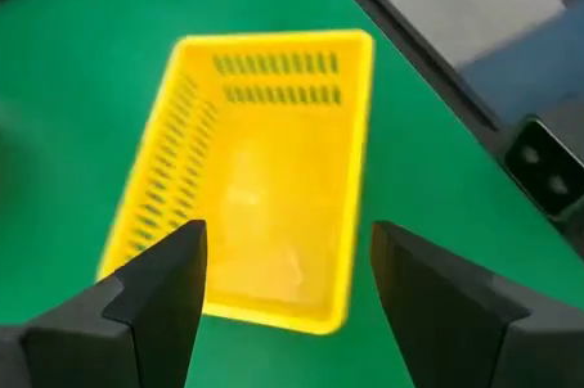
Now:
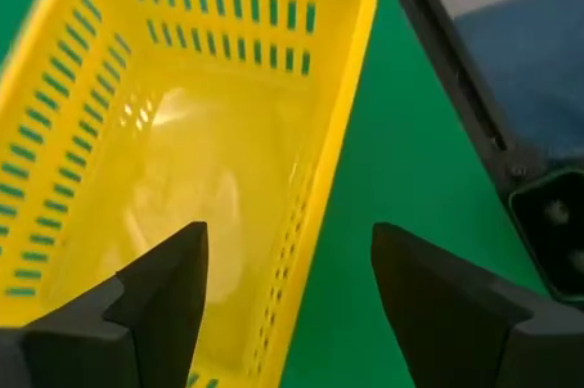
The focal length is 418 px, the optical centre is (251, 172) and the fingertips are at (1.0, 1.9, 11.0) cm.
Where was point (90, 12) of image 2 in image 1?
[191, 87]
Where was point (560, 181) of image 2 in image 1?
[525, 132]
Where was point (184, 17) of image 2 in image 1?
[250, 79]
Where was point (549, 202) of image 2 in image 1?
[524, 147]
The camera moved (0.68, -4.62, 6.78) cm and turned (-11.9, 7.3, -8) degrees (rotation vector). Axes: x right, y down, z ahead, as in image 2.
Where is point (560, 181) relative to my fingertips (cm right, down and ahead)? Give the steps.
Same point in image 1: (525, 132)
Lens distortion: small
Corrected for the turn = (525, 132) rotated by (11.9, -7.3, 8) degrees = (470, 82)
Parallax in y = 82 - 181 = -99 px
Pixels from centre = 82 - 172 = -90 px
Depth = (focal length · move down - pixels from centre · move ahead) / parallax = (418 · (-4.62) - (-90) · 6.78) / (-99) = (-1931.16 - (-610.2)) / (-99) = -1320.96 / (-99) = 13.3 cm
Right of the camera ≈ 10.0 cm
Down from the camera ≈ 0.3 cm
From the fingertips = (right, down, depth) - fingertips = (10.0, 0.3, 13.3) - (1.0, 1.9, 11.0) = (9.0, -1.6, 2.3) cm
Between the fingers? no
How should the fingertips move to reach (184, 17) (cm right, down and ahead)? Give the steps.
Same point in image 1: (250, 79)
Lens distortion: small
Corrected for the turn = (250, 79) rotated by (11.9, -7.3, 8) degrees = (215, -22)
Parallax in y = -22 - 17 = -39 px
Pixels from centre = -22 - 172 = -194 px
Depth = (focal length · move down - pixels from centre · move ahead) / parallax = (418 · (-4.62) - (-194) · 6.78) / (-39) = (-1931.16 - (-1315.32)) / (-39) = -615.84 / (-39) = 15.8 cm
Right of the camera = (x - centre x) · depth / focal length = (184 - 251) · 15.8 / 418 = -2.5 cm
Down from the camera = (y - centre y) · depth / focal length = (17 - 172) · 15.8 / 418 = -5.9 cm
From the fingertips = (right, down, depth) - fingertips = (-2.5, -5.9, 15.8) - (1.0, 1.9, 11.0) = (-3.5, -7.8, 4.8) cm
Between the fingers? no
